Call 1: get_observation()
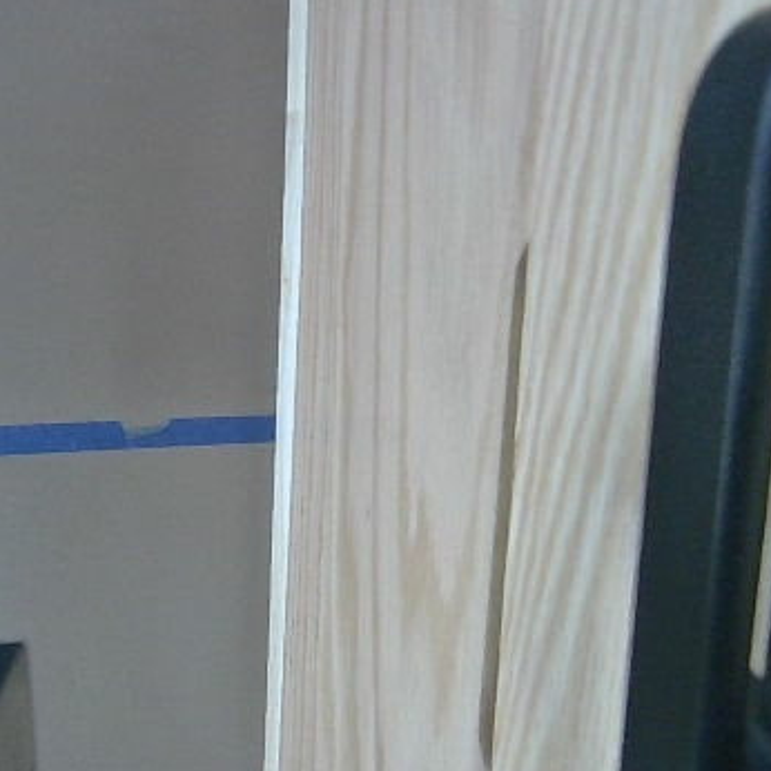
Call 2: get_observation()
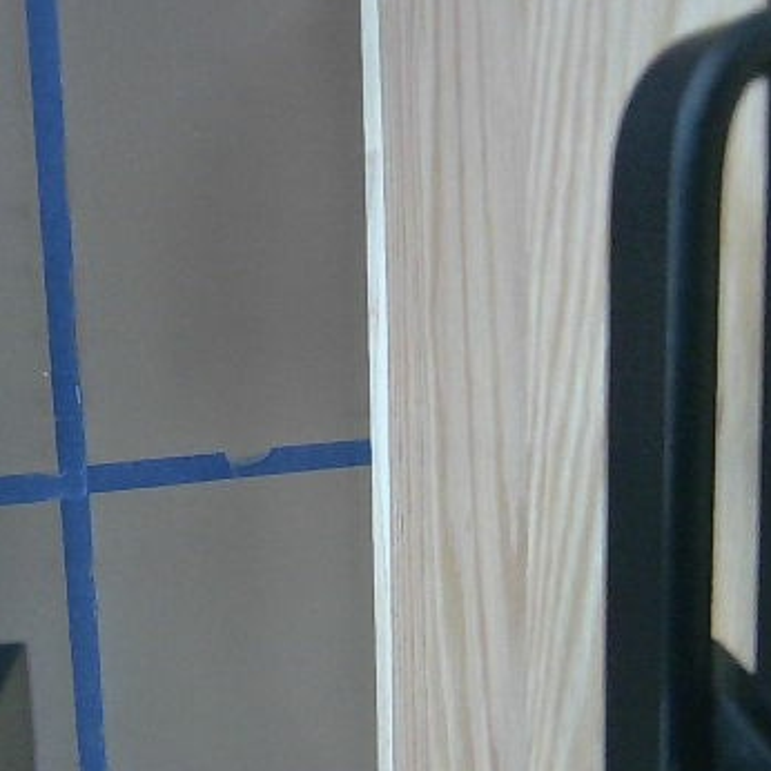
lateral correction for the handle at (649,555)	right
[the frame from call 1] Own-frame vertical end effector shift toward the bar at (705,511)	up
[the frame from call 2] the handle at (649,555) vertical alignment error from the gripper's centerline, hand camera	up: 2.8 cm
